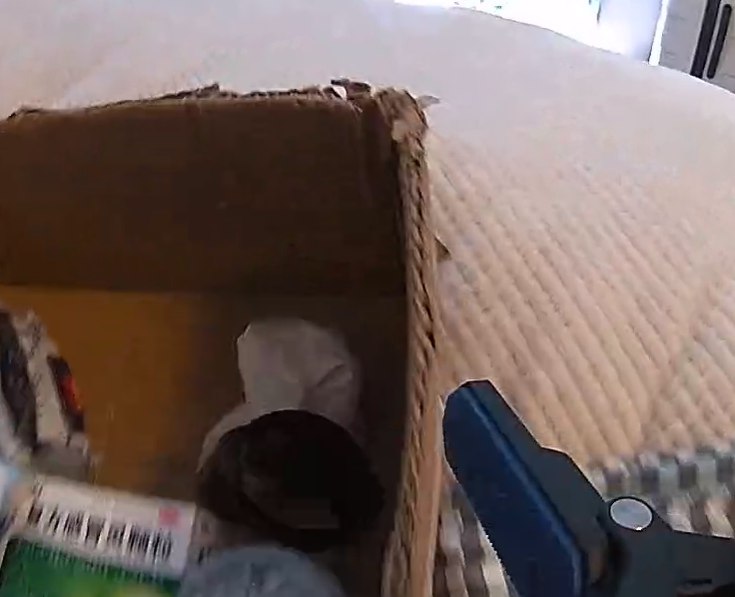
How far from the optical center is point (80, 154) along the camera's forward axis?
254 mm

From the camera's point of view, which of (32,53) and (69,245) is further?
(32,53)

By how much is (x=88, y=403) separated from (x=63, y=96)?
13.75 inches

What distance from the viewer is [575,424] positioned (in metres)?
0.290

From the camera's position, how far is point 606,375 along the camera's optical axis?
29.6 cm

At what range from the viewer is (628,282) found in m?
0.319

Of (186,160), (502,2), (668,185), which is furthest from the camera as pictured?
(502,2)

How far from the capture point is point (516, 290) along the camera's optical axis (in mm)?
324

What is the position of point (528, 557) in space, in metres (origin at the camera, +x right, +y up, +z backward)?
(0.027, -0.041, -0.090)

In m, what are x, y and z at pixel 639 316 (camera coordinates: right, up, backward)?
(0.146, -0.014, -0.307)

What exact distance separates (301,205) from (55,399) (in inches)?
6.77

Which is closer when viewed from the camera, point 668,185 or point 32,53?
point 668,185

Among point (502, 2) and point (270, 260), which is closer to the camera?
point (270, 260)

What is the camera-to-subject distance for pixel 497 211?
13.92 inches

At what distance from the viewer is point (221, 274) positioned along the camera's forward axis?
1.064ft

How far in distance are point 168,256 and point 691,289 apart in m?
0.288

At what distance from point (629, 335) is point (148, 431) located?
0.255m

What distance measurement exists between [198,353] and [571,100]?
32.4cm

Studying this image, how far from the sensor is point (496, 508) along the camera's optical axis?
4.00 inches

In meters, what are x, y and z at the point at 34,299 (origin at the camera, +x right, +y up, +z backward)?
(-0.202, -0.005, -0.339)

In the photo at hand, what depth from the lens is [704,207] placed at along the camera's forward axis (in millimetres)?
352

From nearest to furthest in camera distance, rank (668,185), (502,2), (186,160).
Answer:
(186,160) → (668,185) → (502,2)

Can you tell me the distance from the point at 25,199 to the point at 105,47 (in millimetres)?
355
